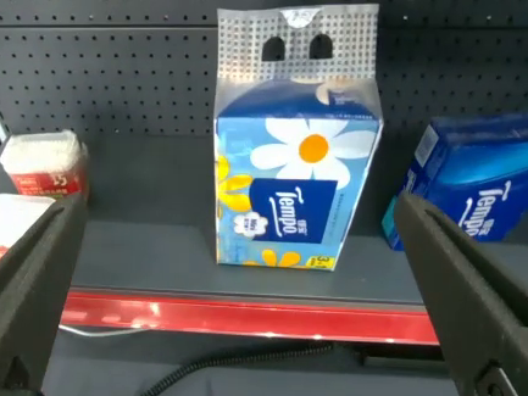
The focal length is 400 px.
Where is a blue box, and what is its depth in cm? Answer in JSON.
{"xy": [299, 128], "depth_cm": 32.4}
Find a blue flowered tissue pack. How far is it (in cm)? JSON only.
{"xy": [296, 102], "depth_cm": 32.5}
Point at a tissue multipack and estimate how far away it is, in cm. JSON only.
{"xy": [489, 162], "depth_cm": 38.6}
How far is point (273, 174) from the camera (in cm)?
35.8
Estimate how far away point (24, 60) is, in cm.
57.2
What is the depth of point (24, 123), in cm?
65.3
